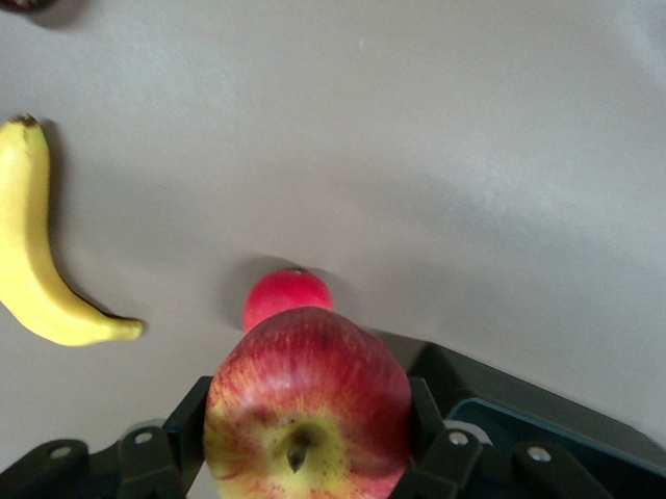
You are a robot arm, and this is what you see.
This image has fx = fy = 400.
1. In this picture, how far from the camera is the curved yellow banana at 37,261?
31.5cm
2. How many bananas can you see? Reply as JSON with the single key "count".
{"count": 1}
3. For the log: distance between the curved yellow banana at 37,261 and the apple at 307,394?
30.0cm
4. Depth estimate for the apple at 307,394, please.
12.2cm
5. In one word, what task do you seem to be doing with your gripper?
Grasping
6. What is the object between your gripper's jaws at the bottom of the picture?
It is a red and yellow apple with its stem showing.
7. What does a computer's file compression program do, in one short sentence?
It makes files take up less storage space.
